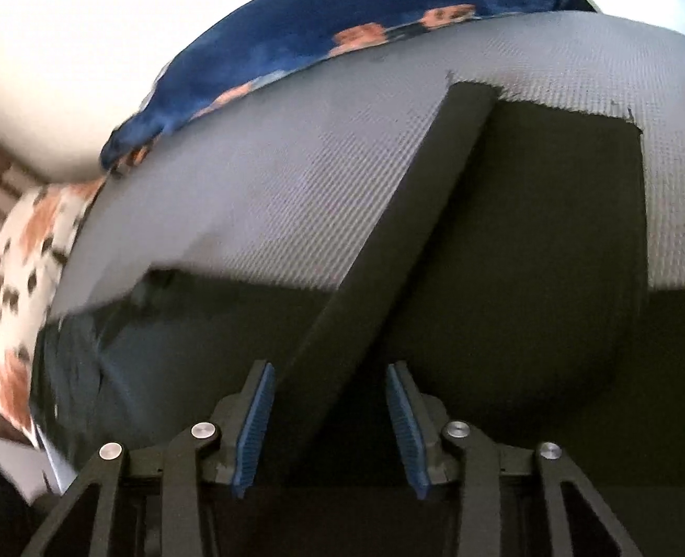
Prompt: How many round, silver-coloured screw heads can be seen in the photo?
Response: Four screw heads

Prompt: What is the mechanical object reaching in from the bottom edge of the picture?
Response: It is a black gripper with two blue-padded fingers.

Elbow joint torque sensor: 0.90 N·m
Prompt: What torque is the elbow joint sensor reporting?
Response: 0.90 N·m

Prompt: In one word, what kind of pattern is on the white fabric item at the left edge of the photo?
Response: Floral

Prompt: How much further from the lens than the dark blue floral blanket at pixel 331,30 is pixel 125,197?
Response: 18.5cm

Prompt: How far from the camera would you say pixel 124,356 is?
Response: 23.2cm

